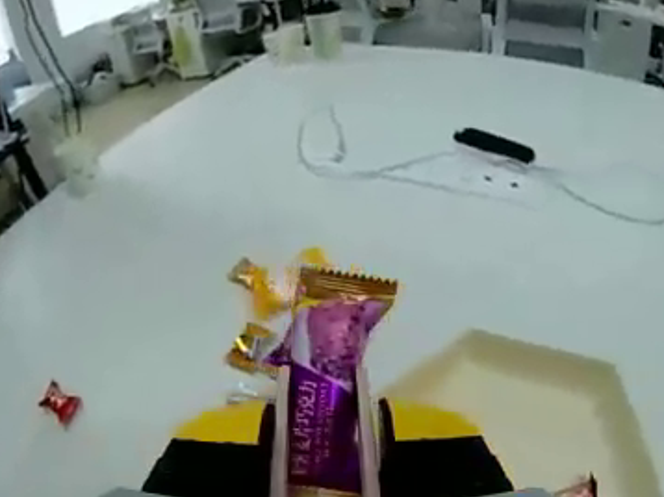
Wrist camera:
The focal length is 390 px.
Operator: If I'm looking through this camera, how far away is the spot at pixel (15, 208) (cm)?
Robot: It's roughly 212.3 centimeters from the lens.
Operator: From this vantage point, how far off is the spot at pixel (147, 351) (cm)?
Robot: 31.7 centimeters, roughly.
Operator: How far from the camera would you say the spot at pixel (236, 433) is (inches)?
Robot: I'd say 3.4 inches.
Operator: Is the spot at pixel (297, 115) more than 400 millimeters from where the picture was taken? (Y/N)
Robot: Y
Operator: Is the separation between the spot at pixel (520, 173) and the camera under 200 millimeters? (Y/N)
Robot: N
